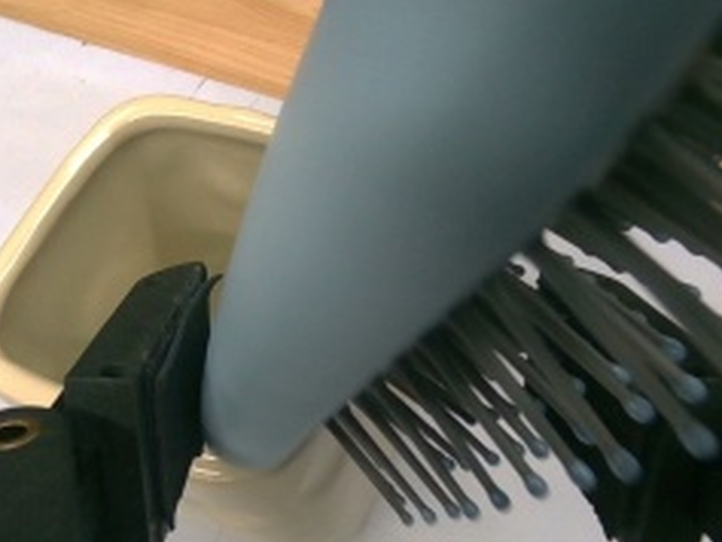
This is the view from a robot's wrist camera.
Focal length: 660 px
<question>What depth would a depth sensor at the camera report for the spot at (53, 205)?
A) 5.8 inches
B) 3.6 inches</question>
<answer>A) 5.8 inches</answer>
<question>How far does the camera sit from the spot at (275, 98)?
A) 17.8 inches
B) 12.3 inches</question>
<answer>B) 12.3 inches</answer>
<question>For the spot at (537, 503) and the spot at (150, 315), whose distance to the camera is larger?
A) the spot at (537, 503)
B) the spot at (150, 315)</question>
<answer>A) the spot at (537, 503)</answer>
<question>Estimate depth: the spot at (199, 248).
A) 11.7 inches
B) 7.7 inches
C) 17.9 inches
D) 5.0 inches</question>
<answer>B) 7.7 inches</answer>
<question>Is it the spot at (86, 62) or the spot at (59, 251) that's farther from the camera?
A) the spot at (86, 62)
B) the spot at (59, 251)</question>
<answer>A) the spot at (86, 62)</answer>
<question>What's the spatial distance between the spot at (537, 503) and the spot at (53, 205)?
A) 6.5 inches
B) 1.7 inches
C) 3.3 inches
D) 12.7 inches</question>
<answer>A) 6.5 inches</answer>
